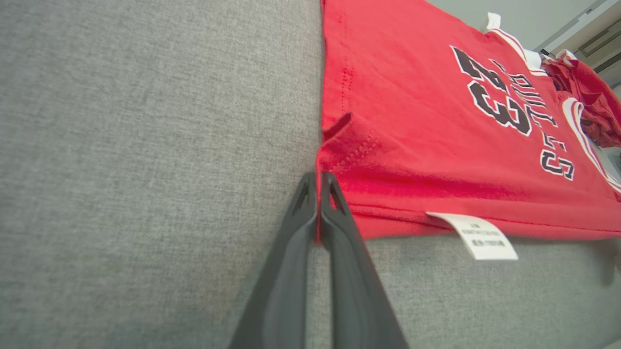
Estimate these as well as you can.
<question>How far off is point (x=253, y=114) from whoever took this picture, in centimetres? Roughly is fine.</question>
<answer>I'd say 11 cm.</answer>
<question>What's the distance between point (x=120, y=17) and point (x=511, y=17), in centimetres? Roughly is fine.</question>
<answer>Around 88 cm.</answer>
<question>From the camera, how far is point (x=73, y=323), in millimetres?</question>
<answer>66 mm from the camera.</answer>
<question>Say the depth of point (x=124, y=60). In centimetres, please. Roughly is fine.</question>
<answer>Roughly 9 cm from the viewpoint.</answer>
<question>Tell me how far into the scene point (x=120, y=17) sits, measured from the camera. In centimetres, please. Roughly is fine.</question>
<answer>10 cm or so.</answer>
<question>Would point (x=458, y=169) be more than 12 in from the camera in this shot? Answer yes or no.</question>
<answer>No</answer>
